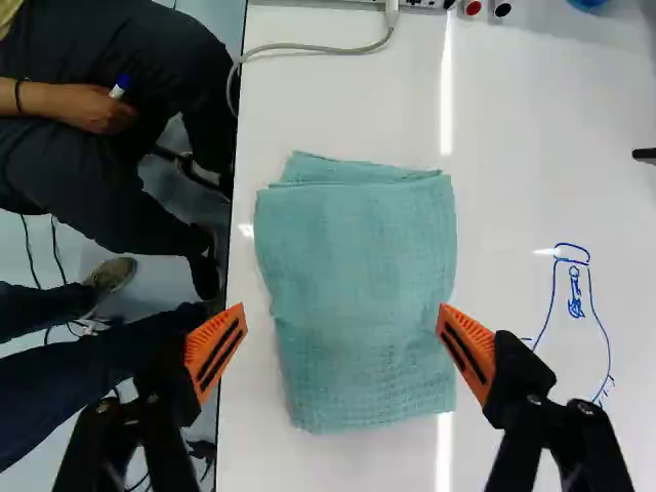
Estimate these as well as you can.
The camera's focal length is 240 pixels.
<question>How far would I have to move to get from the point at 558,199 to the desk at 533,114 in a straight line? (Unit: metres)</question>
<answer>0.098 metres</answer>
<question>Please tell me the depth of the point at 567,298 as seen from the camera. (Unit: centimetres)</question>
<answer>25.0 centimetres</answer>
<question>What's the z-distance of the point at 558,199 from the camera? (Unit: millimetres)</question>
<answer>260 millimetres</answer>
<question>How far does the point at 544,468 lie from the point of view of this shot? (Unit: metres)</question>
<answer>0.226 metres</answer>
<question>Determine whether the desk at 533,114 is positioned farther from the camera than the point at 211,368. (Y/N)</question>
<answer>Y</answer>
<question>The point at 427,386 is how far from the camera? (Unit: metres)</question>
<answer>0.223 metres</answer>
